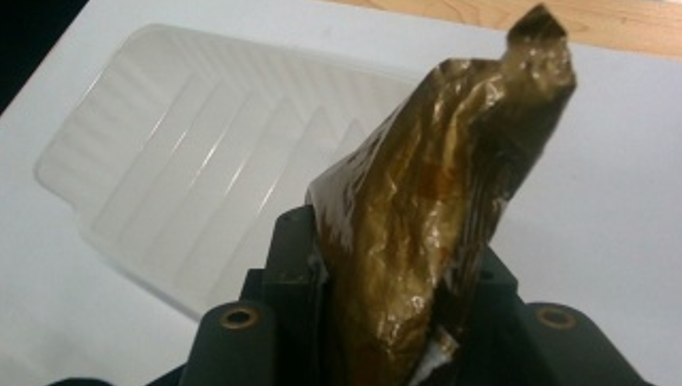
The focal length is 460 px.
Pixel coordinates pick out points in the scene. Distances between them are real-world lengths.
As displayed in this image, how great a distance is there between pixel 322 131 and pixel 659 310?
7.85 inches

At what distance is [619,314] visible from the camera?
0.770 ft

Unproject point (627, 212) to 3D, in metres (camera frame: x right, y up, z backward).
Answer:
(0.155, -0.011, -0.254)

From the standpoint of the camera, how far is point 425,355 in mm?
66

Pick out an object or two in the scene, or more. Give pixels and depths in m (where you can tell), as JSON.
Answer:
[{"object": "clear plastic tray", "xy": [184, 175]}, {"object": "crinkled brown-gold snack packet", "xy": [429, 227], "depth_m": 0.067}]

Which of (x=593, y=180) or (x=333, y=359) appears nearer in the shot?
(x=333, y=359)

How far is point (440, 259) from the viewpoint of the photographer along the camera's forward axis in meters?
0.066

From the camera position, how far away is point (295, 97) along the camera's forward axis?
28.6 centimetres

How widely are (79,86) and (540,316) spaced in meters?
0.496

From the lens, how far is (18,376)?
0.326 metres

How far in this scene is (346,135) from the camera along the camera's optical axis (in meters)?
0.271

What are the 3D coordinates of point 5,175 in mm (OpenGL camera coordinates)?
(-317, 16, -426)

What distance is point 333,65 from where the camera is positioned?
0.826ft

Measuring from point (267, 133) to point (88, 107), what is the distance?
12.1 centimetres

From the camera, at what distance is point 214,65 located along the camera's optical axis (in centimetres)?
30.9

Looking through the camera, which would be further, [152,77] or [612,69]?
[152,77]

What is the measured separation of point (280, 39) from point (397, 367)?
37.3cm

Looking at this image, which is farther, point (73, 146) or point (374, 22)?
point (374, 22)
